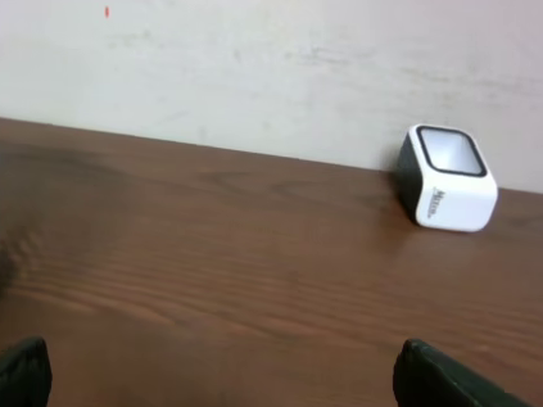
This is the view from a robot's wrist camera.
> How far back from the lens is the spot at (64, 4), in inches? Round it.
20in
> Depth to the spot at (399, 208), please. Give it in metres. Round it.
0.54m
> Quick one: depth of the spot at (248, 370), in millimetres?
290mm
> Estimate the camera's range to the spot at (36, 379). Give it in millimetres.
85mm
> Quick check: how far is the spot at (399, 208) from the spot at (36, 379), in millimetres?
502mm
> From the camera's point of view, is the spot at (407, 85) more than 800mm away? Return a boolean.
false
